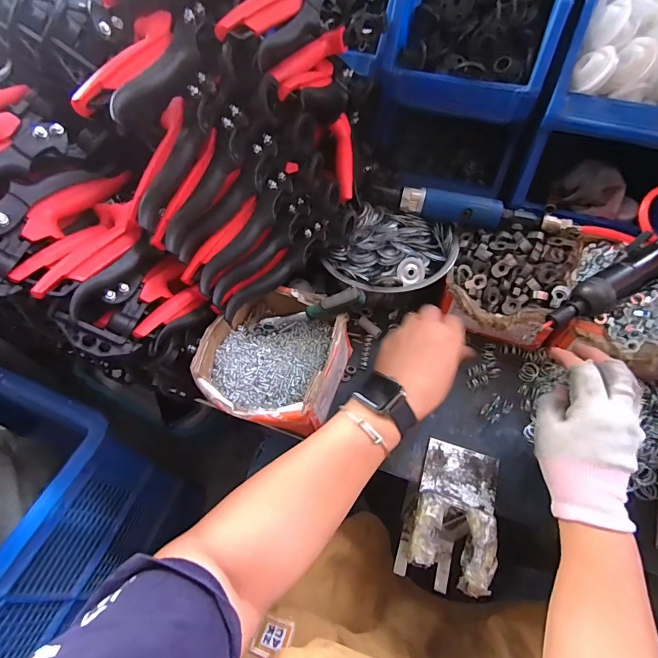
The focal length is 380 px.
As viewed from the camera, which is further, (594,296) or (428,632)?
(428,632)

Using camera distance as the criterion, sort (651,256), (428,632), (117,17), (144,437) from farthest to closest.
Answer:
(144,437) > (428,632) > (651,256) > (117,17)

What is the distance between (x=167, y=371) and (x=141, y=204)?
17.6 centimetres

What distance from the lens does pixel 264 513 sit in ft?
1.025

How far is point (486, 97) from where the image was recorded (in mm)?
479

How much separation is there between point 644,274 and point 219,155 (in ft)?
1.536

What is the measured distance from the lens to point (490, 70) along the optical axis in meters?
0.474

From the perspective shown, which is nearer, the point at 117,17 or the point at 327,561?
the point at 117,17

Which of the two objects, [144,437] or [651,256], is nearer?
[651,256]

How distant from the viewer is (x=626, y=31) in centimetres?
43.2

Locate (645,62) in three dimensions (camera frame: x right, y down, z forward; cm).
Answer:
(34.4, -29.1, 41.7)

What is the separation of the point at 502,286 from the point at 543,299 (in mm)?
48

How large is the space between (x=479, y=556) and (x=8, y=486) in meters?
0.600

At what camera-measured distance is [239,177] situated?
40.8 centimetres

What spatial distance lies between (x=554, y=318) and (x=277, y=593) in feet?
1.237

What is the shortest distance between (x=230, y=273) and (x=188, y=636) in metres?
0.318

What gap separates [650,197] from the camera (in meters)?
0.457

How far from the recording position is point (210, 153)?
1.311ft

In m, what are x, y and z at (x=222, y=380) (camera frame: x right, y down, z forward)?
(-0.119, 0.057, 0.429)

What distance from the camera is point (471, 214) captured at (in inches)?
18.96

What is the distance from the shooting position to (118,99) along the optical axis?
327 millimetres

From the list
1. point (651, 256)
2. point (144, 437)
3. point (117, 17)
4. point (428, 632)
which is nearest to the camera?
point (117, 17)

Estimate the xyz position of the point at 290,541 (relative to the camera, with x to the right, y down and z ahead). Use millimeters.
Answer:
(-33, 179, 323)
